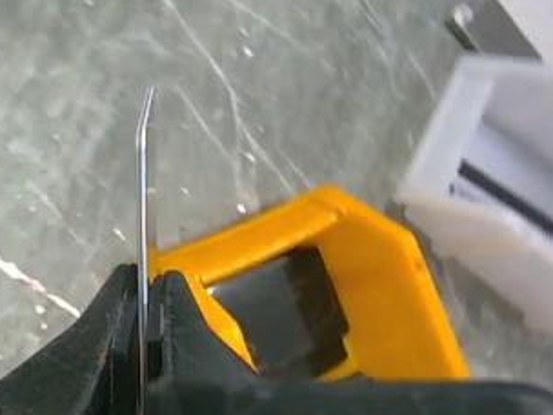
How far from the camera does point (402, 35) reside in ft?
1.679

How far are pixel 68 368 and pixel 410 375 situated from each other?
33.6 cm

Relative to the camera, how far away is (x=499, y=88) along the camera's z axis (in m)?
0.490

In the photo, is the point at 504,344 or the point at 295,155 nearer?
the point at 295,155

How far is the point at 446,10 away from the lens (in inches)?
21.16

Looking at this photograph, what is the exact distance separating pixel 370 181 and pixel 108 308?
0.368 m

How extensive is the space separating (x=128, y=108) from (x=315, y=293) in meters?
0.151

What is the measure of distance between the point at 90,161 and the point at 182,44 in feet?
0.311

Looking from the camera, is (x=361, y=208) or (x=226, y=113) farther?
(x=226, y=113)

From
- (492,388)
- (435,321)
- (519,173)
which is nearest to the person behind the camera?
(492,388)

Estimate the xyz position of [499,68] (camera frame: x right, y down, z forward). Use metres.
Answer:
(0.142, -0.090, 0.482)

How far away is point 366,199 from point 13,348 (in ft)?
0.780

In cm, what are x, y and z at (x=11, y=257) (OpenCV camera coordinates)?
(-13.5, 2.6, 35.1)

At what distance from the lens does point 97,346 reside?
0.325 ft

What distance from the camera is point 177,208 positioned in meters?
0.402

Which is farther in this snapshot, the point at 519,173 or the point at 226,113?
the point at 519,173

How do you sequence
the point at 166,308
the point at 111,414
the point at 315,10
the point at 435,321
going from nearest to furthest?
the point at 111,414 < the point at 166,308 < the point at 435,321 < the point at 315,10

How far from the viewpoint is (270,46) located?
17.87 inches

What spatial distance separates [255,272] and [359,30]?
19.2 centimetres

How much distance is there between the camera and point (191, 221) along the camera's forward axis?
15.94 inches

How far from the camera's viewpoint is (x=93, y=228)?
375 millimetres

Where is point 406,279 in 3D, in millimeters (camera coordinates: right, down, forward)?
(66, 37, 382)

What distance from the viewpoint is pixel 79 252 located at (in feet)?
1.211
